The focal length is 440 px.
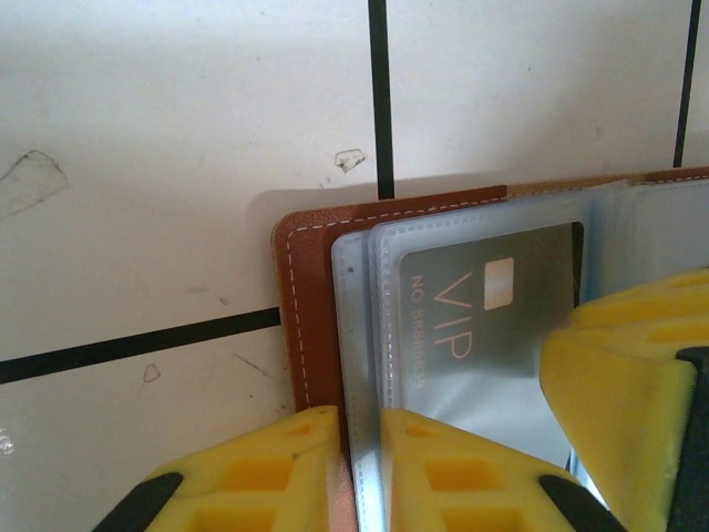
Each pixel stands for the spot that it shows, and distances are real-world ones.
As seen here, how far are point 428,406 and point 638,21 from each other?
0.369 feet

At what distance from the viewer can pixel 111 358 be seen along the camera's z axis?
7.9 cm

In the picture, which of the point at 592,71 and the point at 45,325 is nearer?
the point at 45,325

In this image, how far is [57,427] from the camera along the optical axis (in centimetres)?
7.8

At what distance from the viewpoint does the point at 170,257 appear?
0.08m

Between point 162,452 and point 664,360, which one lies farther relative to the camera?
point 162,452

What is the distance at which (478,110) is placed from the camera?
99 mm

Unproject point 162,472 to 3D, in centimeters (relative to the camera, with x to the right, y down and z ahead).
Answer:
(-2.8, 3.0, 6.4)

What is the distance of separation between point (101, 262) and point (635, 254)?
0.12 meters

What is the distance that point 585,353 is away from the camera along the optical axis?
8.2 cm

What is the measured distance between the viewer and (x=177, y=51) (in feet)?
0.24

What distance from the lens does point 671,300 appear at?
9.3cm

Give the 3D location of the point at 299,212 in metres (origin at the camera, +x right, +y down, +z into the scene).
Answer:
(-0.010, -0.011, 0.084)

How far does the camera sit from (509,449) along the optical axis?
0.233 ft

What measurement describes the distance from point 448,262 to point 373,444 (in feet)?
0.14

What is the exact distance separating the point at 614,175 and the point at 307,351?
98mm

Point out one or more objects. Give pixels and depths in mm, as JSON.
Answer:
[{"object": "card holder", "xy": [310, 290], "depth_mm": 84}]

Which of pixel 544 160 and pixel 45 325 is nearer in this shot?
pixel 45 325
